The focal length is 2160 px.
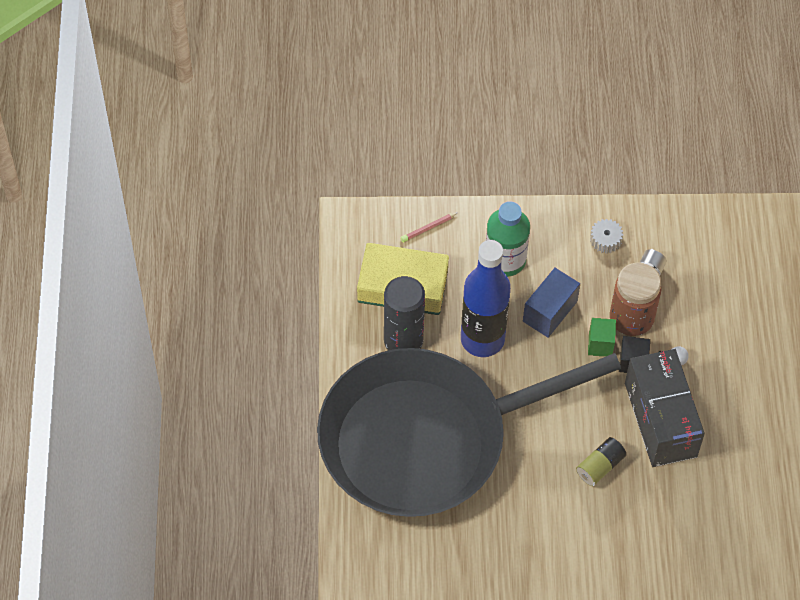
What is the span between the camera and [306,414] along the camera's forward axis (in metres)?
3.545

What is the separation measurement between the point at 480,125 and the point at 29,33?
2.749 feet

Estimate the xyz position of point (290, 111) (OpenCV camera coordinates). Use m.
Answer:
(-0.195, -0.335, 3.836)

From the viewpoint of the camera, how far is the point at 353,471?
2.789m

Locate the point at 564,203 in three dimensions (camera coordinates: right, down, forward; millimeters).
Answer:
(228, -134, 2994)

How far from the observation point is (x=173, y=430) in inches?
138.93

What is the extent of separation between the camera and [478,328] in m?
2.808

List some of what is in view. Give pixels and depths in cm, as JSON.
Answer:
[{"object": "bottle", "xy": [485, 303], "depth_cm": 275.1}, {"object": "jar", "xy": [636, 299], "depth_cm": 280.6}]

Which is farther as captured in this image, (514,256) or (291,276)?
(291,276)

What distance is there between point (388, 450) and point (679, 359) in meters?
0.405

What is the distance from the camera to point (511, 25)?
3.932m

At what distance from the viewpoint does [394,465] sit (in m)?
2.793

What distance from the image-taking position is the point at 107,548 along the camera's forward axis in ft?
9.148

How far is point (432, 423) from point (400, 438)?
4.7 cm

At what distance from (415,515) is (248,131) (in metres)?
1.271

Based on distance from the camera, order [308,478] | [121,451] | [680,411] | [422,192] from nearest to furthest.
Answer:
[680,411] → [121,451] → [308,478] → [422,192]

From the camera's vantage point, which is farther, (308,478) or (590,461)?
(308,478)

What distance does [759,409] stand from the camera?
9.325 feet
